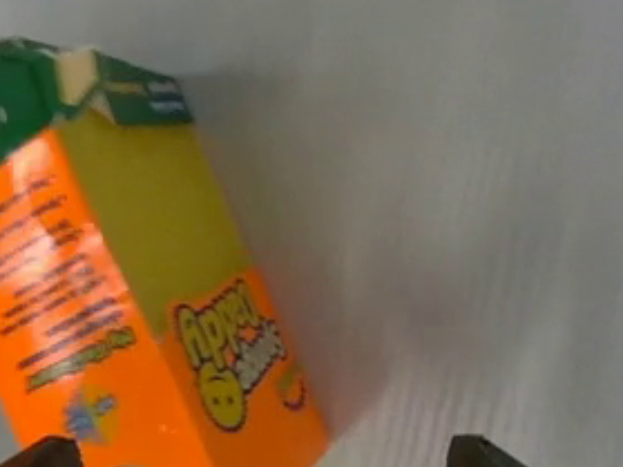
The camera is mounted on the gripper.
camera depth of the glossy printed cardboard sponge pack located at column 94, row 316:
18.5 centimeters.
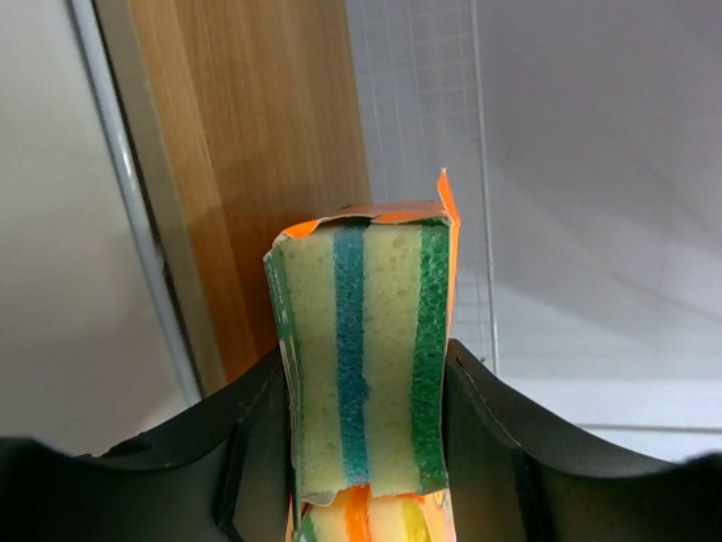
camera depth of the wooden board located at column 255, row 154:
17.4 centimeters.
